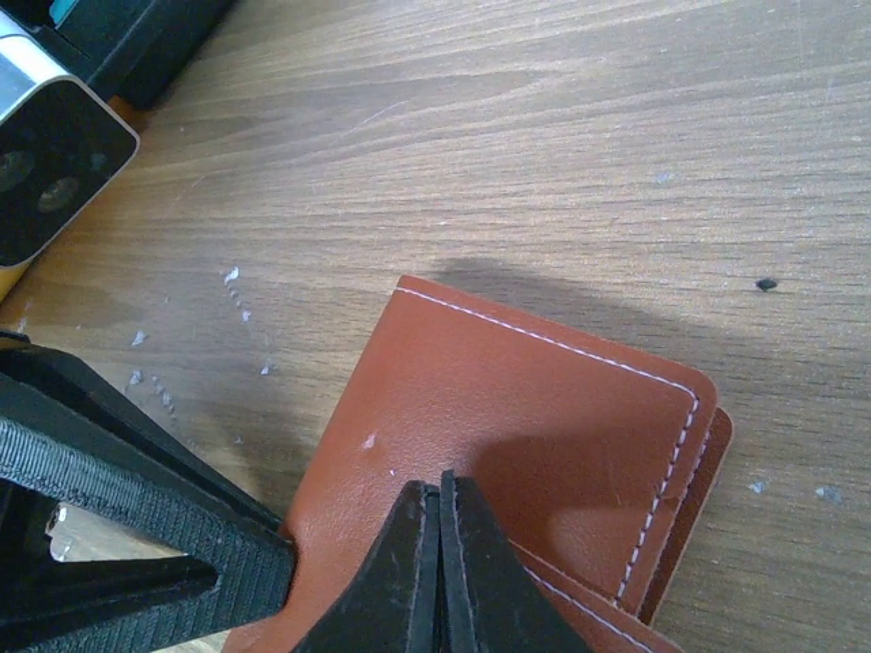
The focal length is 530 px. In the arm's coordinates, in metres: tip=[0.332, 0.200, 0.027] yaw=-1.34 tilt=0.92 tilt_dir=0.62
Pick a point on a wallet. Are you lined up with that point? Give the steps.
Wallet: at (591, 441)
Where the gripper would land if it went straight down: (486, 515)
Offset right in the image: about 0.026 m
Offset up in the image: about 0.011 m
Image right, in the arm's axes = (cos(yaw), sin(yaw)) = (cos(-1.34), sin(-1.34)) = (0.229, -0.973)
Image up, in the arm's axes = (-sin(yaw), cos(yaw)) = (0.973, 0.229)
Move = offset right * image right + offset up * image up = 0.026 * (0.229, -0.973) + 0.011 * (0.973, 0.229) = (0.017, -0.023) m
Goal = tip + move = (0.332, 0.200) + (0.017, -0.023) = (0.349, 0.177) m
Length of the move = sqrt(0.017^2 + (-0.023)^2) = 0.029 m
Lined up (within 0.02 m)? 0.029 >= 0.02, so no
